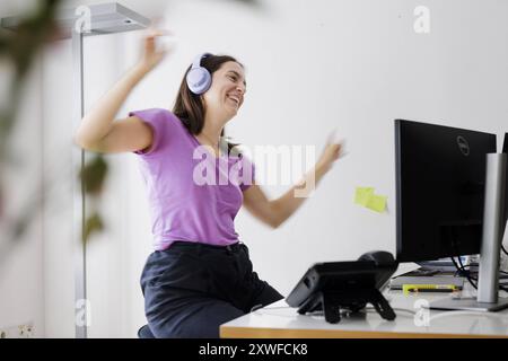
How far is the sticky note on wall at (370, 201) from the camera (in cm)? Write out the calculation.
Endpoints: (354, 191), (387, 205)
Actual span ~ 15.7 cm
Span in pixels = sqrt((387 - 354)**2 + (205 - 191)**2) = 36 px
Focal length ~ 620 px
Distance = focal length * actual span / span in pixels = 620 * 15.7 / 36 = 270.4 cm
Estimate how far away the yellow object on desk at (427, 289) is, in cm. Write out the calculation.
Endpoints: (401, 289), (459, 289)
Actual span ~ 14.6 cm
Span in pixels = 459 - 401 = 58 px
Distance = focal length * actual span / span in pixels = 620 * 14.6 / 58 = 156.1 cm
